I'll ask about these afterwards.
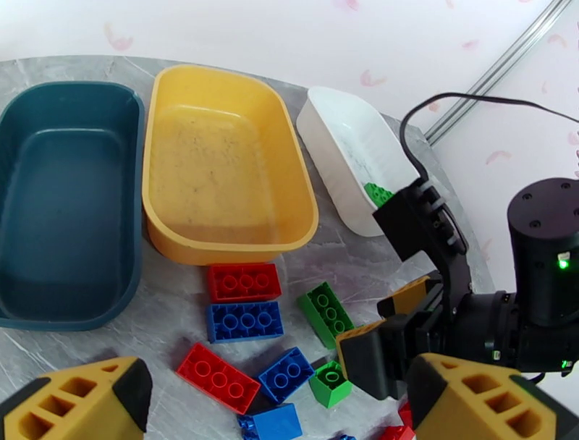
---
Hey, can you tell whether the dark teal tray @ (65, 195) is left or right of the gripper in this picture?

Left

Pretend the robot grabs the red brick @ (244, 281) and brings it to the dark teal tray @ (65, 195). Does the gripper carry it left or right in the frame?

Left

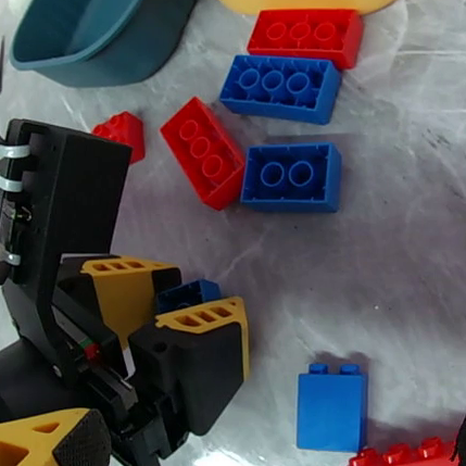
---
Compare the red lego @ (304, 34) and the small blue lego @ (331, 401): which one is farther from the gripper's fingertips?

The red lego

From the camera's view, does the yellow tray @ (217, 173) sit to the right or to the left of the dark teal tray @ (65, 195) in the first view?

Right

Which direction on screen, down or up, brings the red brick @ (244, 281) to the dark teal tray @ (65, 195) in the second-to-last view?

Up

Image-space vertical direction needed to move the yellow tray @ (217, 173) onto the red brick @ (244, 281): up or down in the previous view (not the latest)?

Down

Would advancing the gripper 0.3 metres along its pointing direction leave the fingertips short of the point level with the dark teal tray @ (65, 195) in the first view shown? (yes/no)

No

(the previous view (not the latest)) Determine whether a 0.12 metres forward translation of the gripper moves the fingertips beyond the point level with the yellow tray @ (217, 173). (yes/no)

No

